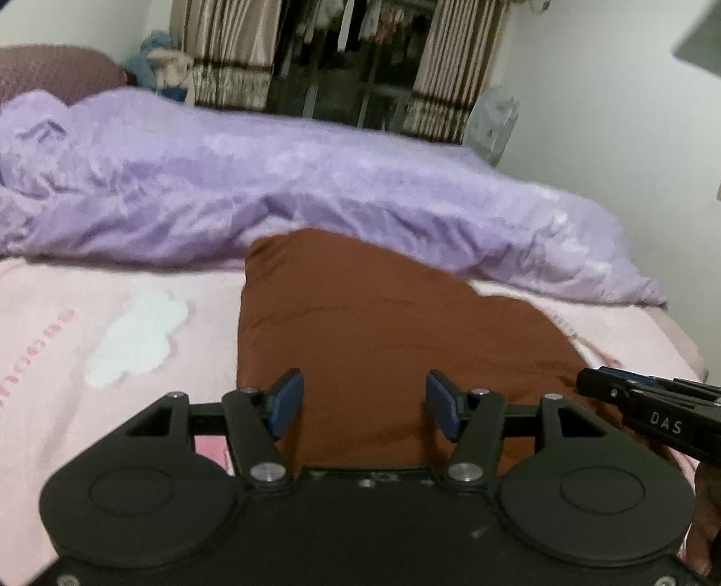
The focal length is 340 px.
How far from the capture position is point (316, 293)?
224 millimetres

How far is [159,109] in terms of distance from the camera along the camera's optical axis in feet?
3.440

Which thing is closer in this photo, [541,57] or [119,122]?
[119,122]

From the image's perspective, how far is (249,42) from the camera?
1555 mm

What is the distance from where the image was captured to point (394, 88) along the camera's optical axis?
2.744 meters

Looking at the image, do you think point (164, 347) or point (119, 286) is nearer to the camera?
point (164, 347)

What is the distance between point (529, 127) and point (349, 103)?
1789 mm

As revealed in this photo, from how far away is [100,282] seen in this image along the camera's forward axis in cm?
30.4

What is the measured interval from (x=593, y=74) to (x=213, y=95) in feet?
7.416

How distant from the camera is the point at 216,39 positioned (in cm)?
145.3

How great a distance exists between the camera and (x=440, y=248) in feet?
1.494

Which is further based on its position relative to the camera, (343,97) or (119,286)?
(343,97)

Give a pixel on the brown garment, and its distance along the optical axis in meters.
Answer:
[383, 325], 0.202 meters

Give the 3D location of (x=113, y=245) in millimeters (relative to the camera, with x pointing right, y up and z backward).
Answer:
(-302, 56, -309)

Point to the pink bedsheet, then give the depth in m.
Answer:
[113, 325], 0.261 m

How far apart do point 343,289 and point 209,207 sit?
10.44 inches

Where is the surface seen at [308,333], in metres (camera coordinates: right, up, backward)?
(-0.035, -0.024, -0.190)

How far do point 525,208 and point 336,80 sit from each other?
283.6 cm

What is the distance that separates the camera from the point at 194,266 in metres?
0.371
